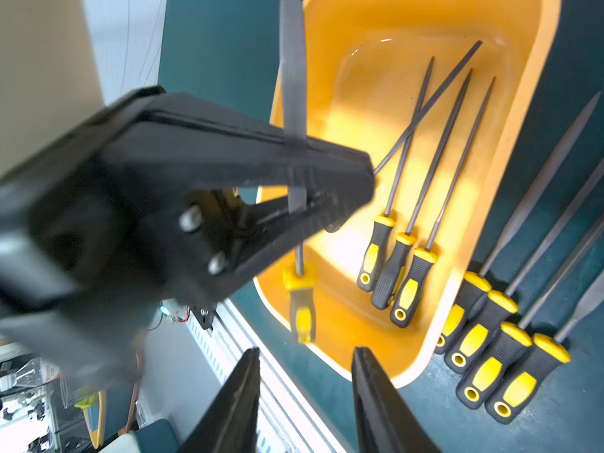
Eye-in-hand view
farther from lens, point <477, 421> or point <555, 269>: point <477, 421>
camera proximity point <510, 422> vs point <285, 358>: point <510, 422>
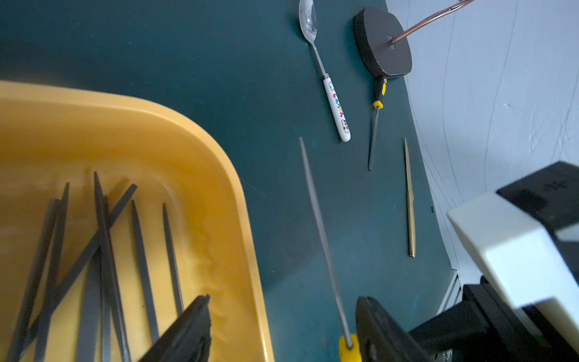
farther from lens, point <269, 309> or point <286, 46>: point <286, 46>
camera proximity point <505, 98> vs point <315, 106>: point <315, 106>
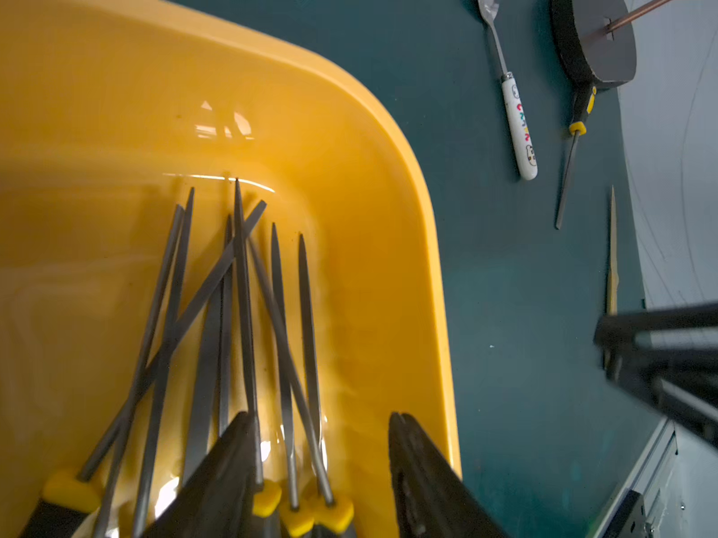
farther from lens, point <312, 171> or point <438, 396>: point <312, 171>
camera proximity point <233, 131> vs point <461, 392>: point <233, 131>
